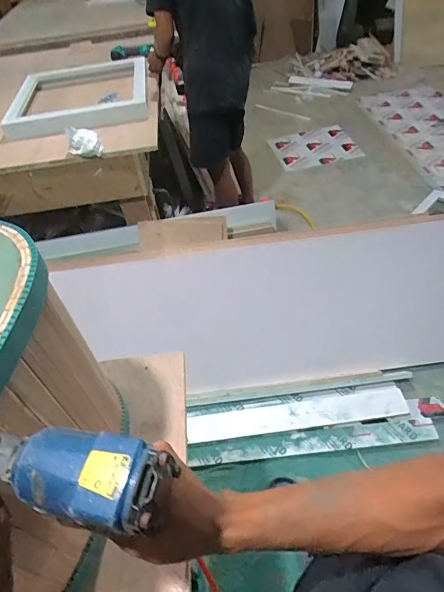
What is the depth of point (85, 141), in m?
1.371
